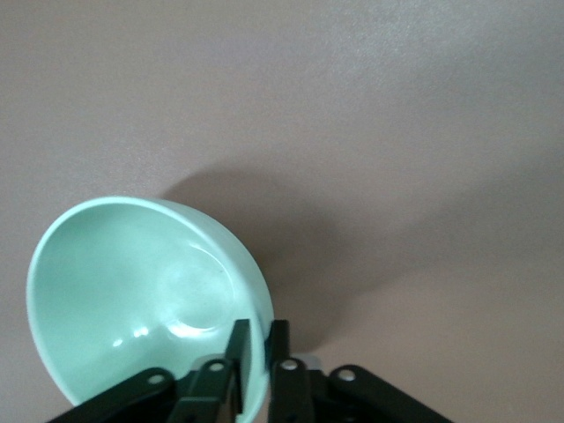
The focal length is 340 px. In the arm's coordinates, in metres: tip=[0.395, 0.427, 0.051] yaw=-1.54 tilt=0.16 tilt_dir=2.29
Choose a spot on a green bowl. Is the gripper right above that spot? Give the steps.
Green bowl: at (142, 284)
Going straight down, the gripper lands at: (267, 318)
Offset right in the image ≈ -0.080 m
Offset up in the image ≈ 0.007 m
Image right, in the arm's axes = (cos(yaw), sin(yaw)) = (cos(-1.54), sin(-1.54)) = (0.031, -1.000)
Image up, in the arm's axes = (-sin(yaw), cos(yaw)) = (1.000, 0.031)
Move = offset right × image right + offset up × image up = -0.080 × (0.031, -1.000) + 0.007 × (1.000, 0.031) = (0.005, 0.080) m
Goal = tip + move = (0.395, 0.427) + (0.005, 0.080) = (0.400, 0.507) m
Length of the move = √(0.005² + 0.080²) = 0.080 m
Lined up (within 0.02 m)? 0.080 ≥ 0.02, so no
